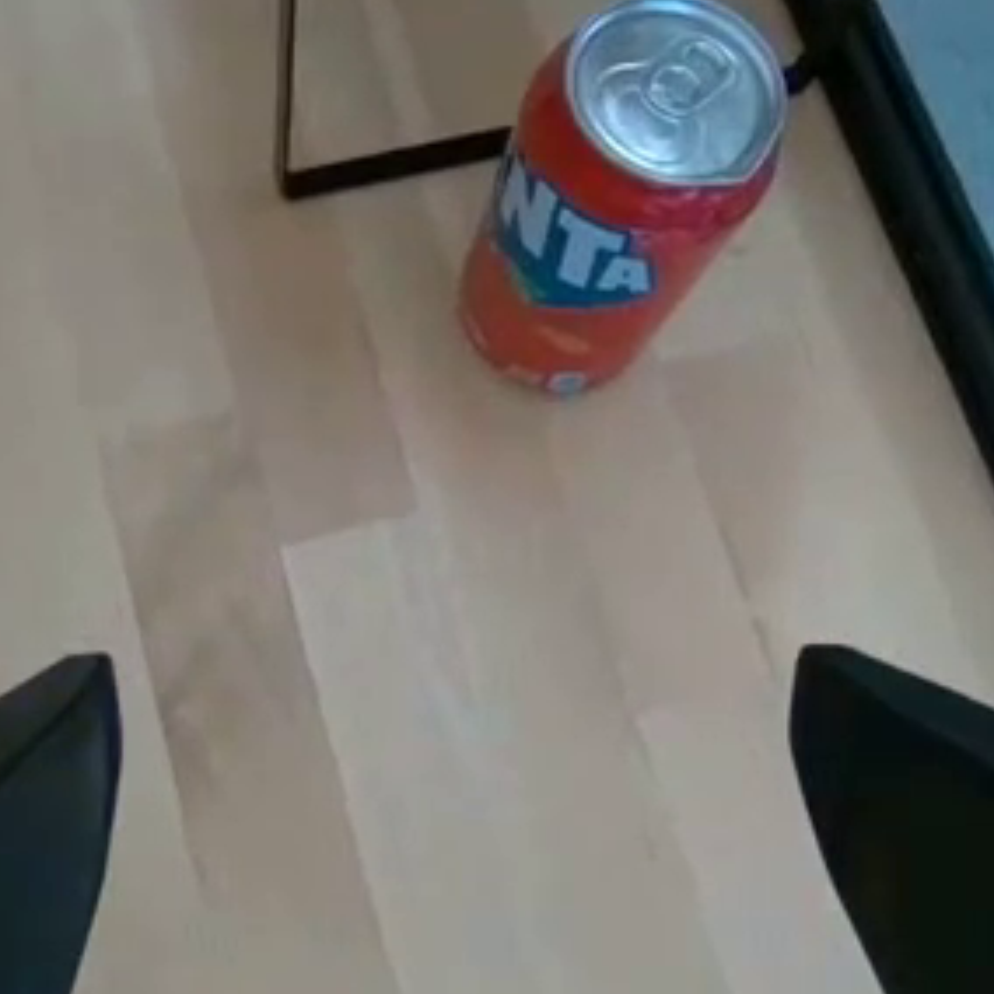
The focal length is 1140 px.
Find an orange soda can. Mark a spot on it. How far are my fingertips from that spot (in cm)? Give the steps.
Where the fingertips would meet: pixel (458, 726), depth ≈ 10.9 cm
Orange soda can: pixel (617, 190), depth ≈ 27.0 cm
Ahead = object depth − fingertip depth = 27.0 − 10.9 = 16.1 cm
Right of the fingertips ≈ 5.4 cm
Down from the fingertips ≈ -10.0 cm
Total distance = √(ahead² + right² + down²) = √(16.1² + 5.4² + (-10.0)²) = 19.7 cm
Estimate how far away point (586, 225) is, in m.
0.282
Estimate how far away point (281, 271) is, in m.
0.384
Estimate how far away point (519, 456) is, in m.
0.373
